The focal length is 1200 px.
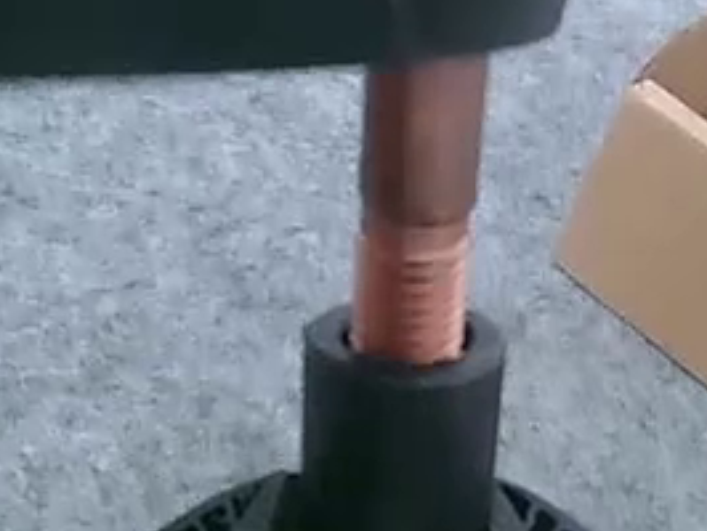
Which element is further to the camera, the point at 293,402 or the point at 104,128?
the point at 104,128

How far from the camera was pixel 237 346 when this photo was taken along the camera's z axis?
11.95 inches

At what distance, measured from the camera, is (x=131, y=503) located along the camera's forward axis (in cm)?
27.1

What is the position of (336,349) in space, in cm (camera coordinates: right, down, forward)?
(-0.2, 0.8, 11.7)

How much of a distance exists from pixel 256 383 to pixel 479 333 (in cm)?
18.2

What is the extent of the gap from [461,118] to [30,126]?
252 mm

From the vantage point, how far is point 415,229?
0.355 feet

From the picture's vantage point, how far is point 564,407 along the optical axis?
309 millimetres

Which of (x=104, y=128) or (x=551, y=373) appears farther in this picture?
(x=104, y=128)

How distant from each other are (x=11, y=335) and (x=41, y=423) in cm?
2.6

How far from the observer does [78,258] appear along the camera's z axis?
31.2cm

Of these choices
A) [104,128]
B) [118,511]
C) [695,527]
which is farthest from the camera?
[104,128]

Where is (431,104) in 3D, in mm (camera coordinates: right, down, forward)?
(7, -14, 106)

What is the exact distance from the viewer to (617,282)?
1.071 feet

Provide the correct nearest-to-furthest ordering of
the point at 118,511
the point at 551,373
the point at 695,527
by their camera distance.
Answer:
the point at 118,511
the point at 695,527
the point at 551,373

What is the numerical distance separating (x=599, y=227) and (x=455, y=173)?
22.0 cm

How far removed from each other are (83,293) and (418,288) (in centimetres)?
20.8

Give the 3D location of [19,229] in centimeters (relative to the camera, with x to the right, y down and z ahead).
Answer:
(-8.5, -0.9, 31.5)

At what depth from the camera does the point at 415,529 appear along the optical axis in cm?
11.7

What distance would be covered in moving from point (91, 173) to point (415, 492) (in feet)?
0.769

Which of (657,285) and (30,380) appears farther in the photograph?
(657,285)

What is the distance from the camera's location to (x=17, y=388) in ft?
0.933

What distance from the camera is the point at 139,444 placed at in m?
0.280
